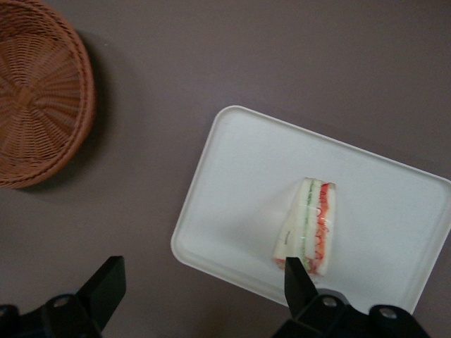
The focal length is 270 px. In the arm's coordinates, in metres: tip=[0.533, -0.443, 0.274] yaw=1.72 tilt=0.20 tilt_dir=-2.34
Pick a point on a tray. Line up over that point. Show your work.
Tray: pixel (239, 169)
Where the gripper would land: (239, 204)
Offset right in the picture ≈ 0.001 m
Offset up in the picture ≈ 0.055 m
Picture right, in the arm's axes = (cos(yaw), sin(yaw)) = (cos(1.72), sin(1.72)) = (-0.149, 0.989)
Picture up, in the arm's axes = (-sin(yaw), cos(yaw)) = (-0.989, -0.149)
Move = offset right · picture right + offset up · picture up = 0.001 · (-0.149, 0.989) + 0.055 · (-0.989, -0.149) = (-0.055, -0.007) m
Target = tip + move = (0.533, -0.443) + (-0.055, -0.007) = (0.478, -0.450) m
Length of the move = √((-0.055)² + (-0.007)²) = 0.055 m
Lined up before the move (within 0.02 m)? 0.055 ≥ 0.02, so no
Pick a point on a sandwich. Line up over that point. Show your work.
Sandwich: pixel (310, 226)
Where the gripper would land: (239, 204)
Offset right in the picture ≈ 0.107 m
Offset up in the picture ≈ -0.033 m
Picture right, in the arm's axes = (cos(yaw), sin(yaw)) = (cos(1.72), sin(1.72)) = (-0.149, 0.989)
Picture up, in the arm's axes = (-sin(yaw), cos(yaw)) = (-0.989, -0.149)
Move = offset right · picture right + offset up · picture up = 0.107 · (-0.149, 0.989) + (-0.033) · (-0.989, -0.149) = (0.017, 0.111) m
Target = tip + move = (0.533, -0.443) + (0.017, 0.111) = (0.550, -0.332) m
Length of the move = √(0.017² + 0.111²) = 0.112 m
Lined up before the move (within 0.02 m)? 0.112 ≥ 0.02, so no
